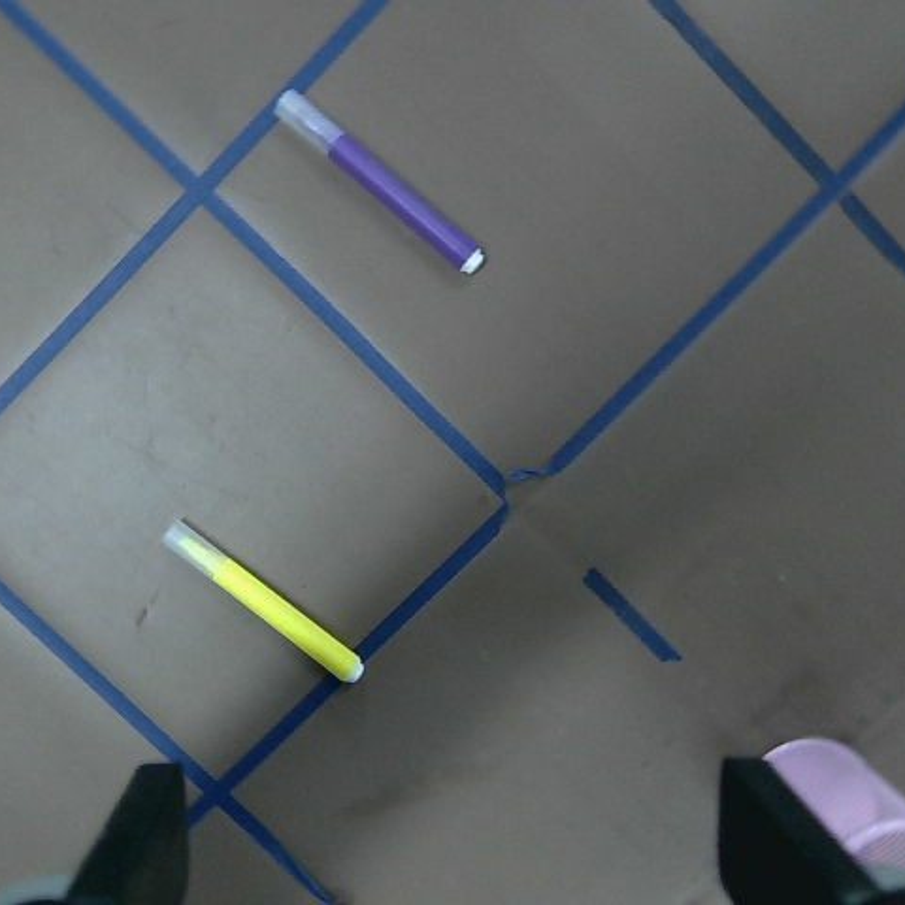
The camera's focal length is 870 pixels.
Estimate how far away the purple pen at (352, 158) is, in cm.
45.0
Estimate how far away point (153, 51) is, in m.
0.455
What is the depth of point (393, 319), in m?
0.471
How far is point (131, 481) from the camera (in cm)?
47.8
